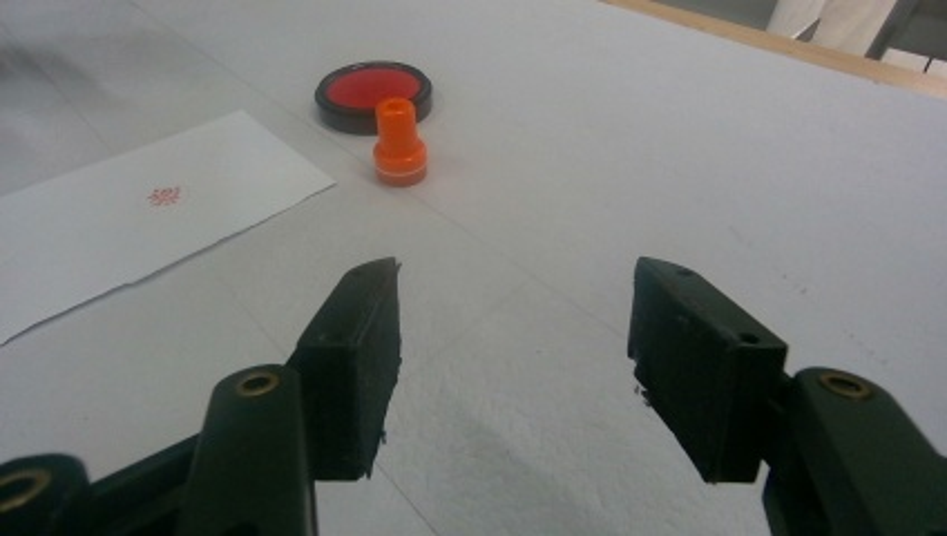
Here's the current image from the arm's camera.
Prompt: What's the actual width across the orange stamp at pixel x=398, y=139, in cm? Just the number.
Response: 2.2

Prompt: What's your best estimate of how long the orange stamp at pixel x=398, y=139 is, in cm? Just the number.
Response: 4.1

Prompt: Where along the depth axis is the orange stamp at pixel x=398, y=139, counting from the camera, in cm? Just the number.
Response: 22.7

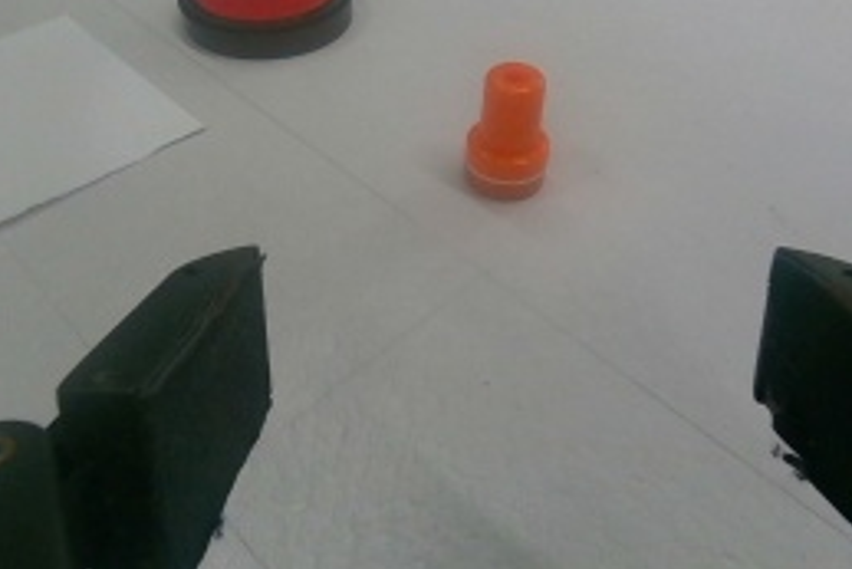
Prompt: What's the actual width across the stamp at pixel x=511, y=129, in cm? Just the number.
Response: 2.2

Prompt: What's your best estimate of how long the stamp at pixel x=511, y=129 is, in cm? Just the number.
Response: 4.1

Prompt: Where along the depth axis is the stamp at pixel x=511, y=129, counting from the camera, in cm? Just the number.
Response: 21.2

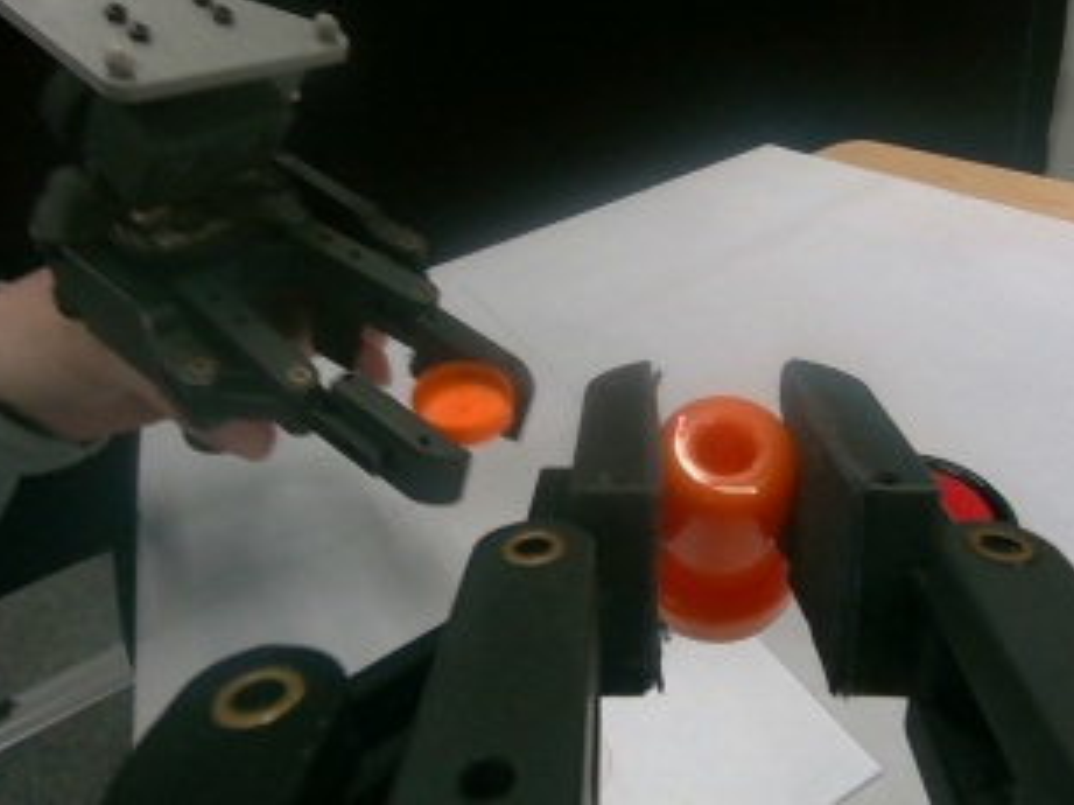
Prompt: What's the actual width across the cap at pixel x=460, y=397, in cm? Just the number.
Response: 2.7

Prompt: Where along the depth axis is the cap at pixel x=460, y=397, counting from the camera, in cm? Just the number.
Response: 20.2

